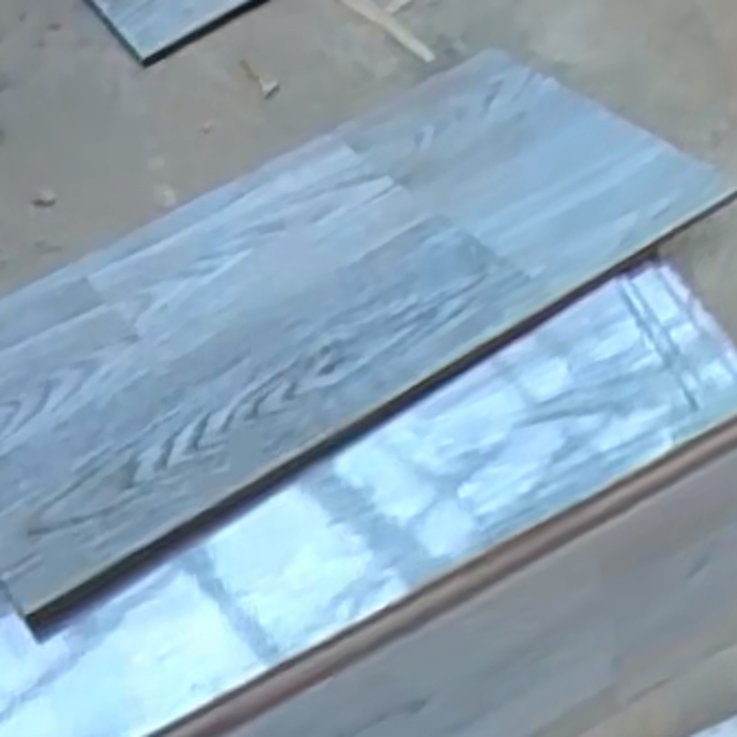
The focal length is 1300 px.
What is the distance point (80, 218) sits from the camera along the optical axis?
69.6 centimetres

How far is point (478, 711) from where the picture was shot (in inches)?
22.64

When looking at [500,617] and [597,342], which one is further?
[597,342]

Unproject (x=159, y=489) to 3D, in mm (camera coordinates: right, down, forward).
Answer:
(-88, 51, 545)

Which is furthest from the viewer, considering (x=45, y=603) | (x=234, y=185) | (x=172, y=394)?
(x=234, y=185)

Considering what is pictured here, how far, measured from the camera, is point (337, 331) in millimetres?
605

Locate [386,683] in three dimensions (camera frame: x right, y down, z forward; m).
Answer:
(0.006, 0.126, 0.536)

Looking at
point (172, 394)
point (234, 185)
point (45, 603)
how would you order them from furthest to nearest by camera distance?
1. point (234, 185)
2. point (172, 394)
3. point (45, 603)

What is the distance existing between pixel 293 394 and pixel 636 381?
167mm

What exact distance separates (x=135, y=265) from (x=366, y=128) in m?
0.157

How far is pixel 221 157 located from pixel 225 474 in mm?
238

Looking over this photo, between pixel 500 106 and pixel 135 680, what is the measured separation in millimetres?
377

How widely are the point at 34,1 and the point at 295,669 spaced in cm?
44.0

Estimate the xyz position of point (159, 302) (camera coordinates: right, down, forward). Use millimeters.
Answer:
(-102, -32, 628)

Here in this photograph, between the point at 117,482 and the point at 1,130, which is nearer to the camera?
the point at 117,482

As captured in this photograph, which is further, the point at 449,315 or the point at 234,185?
the point at 234,185

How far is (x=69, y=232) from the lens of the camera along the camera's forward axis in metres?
0.697

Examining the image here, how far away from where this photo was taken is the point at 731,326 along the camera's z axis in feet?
2.364

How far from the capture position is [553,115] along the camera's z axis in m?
0.727

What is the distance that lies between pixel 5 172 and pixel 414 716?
0.365 meters

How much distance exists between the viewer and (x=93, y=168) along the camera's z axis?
0.704 metres

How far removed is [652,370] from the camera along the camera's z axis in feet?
2.089

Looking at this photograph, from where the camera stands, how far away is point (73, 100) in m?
0.722
